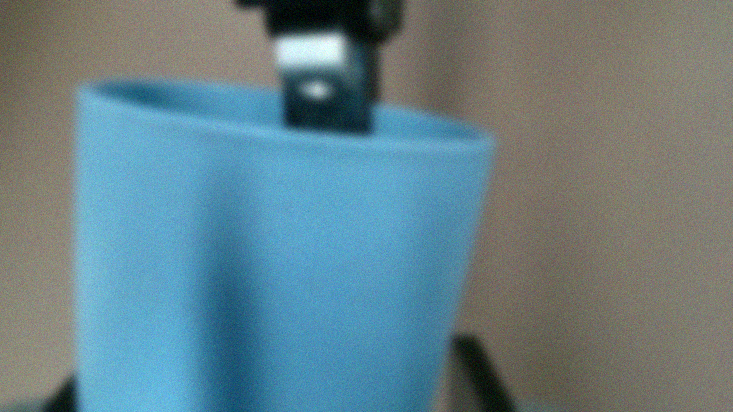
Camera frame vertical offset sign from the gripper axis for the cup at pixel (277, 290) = up
